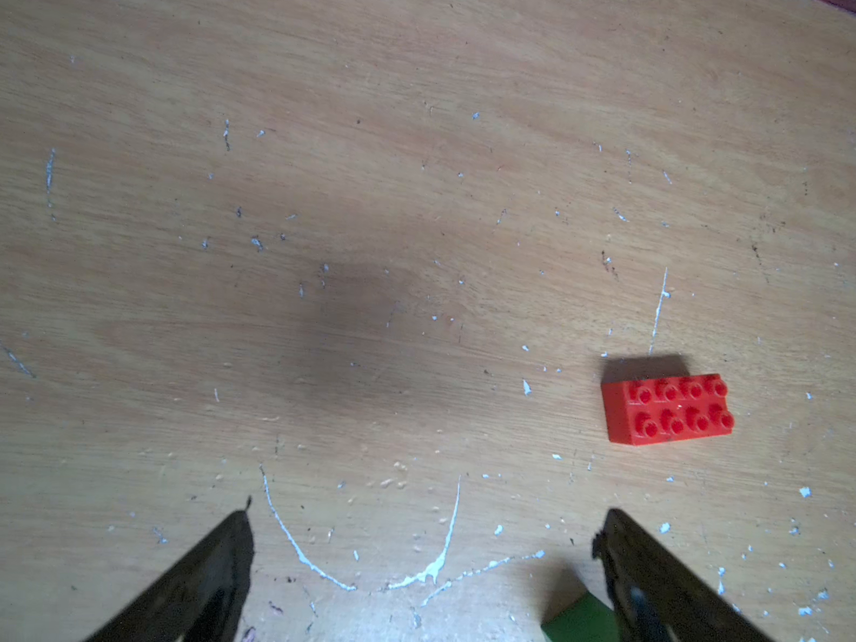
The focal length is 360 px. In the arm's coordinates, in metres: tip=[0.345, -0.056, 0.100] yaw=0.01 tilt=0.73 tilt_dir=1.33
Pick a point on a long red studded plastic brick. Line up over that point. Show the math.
Long red studded plastic brick: at (674, 408)
Going straight down, the gripper lands at: (379, 472)
Gap right in the picture: about 0.160 m
Gap up in the picture: about 0.029 m
Picture right, in the arm's axes = (cos(yaw), sin(yaw)) = (cos(0.01), sin(0.01)) = (1.000, 0.010)
Picture up, in the arm's axes = (-sin(yaw), cos(yaw)) = (-0.010, 1.000)
Move = gap right * picture right + gap up * picture up = 0.160 * (1.000, 0.010) + 0.029 * (-0.010, 1.000) = (0.160, 0.031) m
Goal = tip + move = (0.345, -0.056) + (0.160, 0.031) = (0.505, -0.025) m
Length of the move = sqrt(0.160^2 + 0.031^2) = 0.163 m
Lined up before moving (within 0.02 m)? 0.163 >= 0.02, so no
